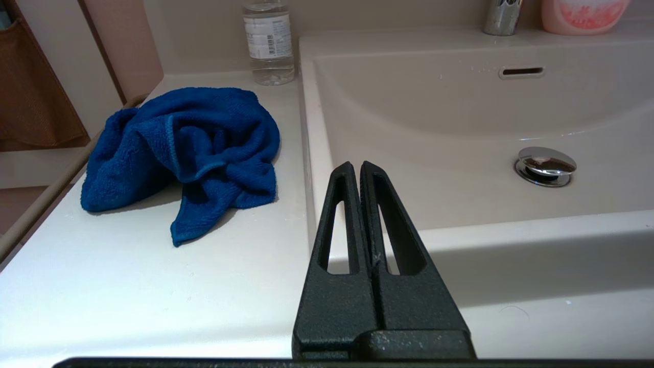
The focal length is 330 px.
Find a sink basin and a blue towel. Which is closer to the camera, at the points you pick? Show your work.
Sink basin: pixel (434, 128), depth ~ 47.8 cm
Blue towel: pixel (184, 153), depth ~ 24.8 cm
Depths: 24.8 < 47.8
Closer: blue towel
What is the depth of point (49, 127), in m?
0.51
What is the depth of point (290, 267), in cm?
22.0
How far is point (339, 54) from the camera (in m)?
0.43
